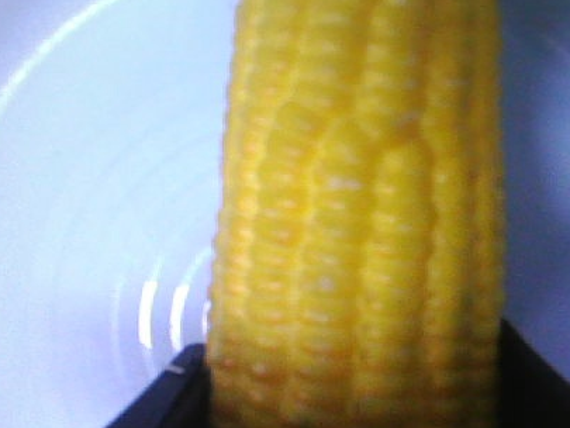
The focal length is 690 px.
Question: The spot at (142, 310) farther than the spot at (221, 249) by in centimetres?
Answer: roughly 4.6 cm

